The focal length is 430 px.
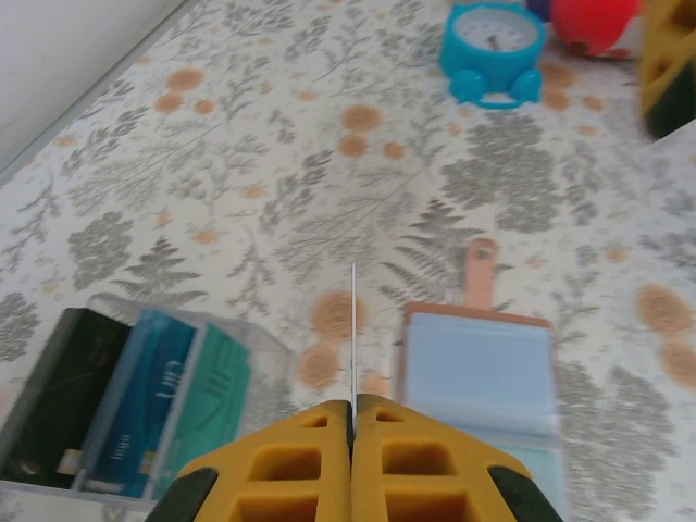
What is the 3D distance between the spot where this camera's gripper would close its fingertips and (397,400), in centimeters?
19.8

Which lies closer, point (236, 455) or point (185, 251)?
point (236, 455)

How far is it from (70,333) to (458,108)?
1.272 feet

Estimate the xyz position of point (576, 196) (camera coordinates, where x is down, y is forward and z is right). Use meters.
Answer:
(-0.057, 0.371, 0.204)

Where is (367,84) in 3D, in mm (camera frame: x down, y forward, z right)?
(-190, 457, 25)

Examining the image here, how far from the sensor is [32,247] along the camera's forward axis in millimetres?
347

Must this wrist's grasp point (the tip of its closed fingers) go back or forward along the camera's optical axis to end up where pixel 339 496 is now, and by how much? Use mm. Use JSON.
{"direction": "back", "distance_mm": 36}

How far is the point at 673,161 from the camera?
0.39 m

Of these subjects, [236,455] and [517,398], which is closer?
[236,455]

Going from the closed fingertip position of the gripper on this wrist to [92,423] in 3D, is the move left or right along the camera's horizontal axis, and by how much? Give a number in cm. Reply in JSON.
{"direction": "left", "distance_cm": 12.9}

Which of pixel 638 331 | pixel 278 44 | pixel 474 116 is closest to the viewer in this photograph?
pixel 638 331

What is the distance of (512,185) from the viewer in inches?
14.88

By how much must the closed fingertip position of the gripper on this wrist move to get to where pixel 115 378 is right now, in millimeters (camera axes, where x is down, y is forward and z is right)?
(28, 133, -123)

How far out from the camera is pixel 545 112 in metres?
0.43

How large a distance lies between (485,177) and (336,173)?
0.439 ft

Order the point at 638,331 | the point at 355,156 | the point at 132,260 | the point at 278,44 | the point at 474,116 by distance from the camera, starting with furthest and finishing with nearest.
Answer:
the point at 278,44, the point at 474,116, the point at 355,156, the point at 132,260, the point at 638,331

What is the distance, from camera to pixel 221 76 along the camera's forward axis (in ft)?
1.53

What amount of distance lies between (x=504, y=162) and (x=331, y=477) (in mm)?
384

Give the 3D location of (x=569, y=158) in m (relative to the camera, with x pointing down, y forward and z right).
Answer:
(-0.096, 0.396, 0.210)

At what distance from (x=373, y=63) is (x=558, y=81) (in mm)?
201

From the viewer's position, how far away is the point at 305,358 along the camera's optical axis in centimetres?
29.5

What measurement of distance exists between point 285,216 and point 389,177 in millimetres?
101

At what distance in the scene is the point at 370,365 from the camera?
0.29 meters

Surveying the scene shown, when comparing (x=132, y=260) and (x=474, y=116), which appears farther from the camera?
(x=474, y=116)

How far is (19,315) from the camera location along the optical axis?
314 millimetres

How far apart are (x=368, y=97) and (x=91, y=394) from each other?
36.4 cm

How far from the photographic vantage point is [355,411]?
0.270ft
